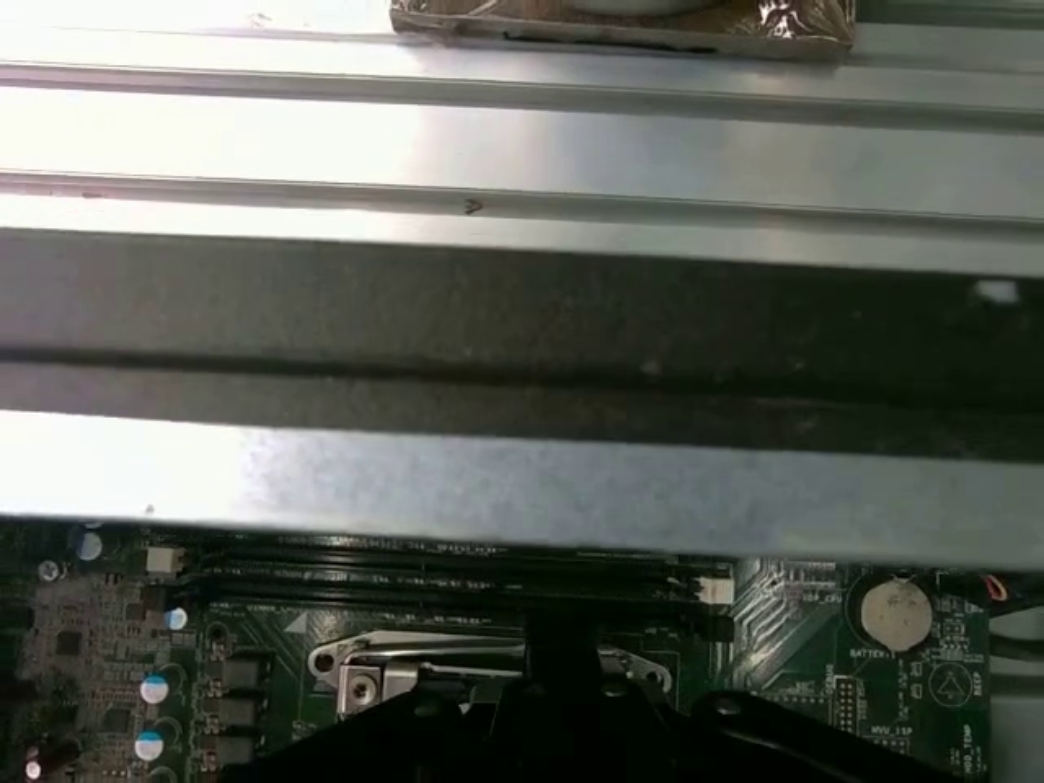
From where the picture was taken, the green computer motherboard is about 18 cm away.
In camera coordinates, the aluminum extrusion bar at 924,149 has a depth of 22 cm.
